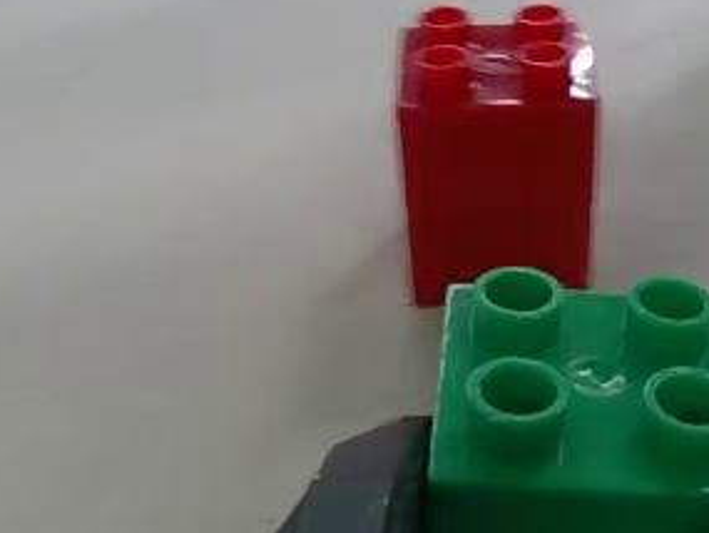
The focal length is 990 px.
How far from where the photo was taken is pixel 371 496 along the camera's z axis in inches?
3.10

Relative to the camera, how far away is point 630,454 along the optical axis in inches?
3.34

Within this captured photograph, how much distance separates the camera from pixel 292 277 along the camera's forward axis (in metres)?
0.186

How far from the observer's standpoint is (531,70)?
15.0 cm

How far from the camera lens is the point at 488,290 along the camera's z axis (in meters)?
0.108

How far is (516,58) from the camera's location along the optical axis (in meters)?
0.160

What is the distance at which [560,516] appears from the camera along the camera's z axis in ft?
0.274

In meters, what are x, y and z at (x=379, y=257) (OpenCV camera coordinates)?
(0.005, -0.001, 0.187)

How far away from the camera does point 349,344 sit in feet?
0.552

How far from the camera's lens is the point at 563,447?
0.086 meters
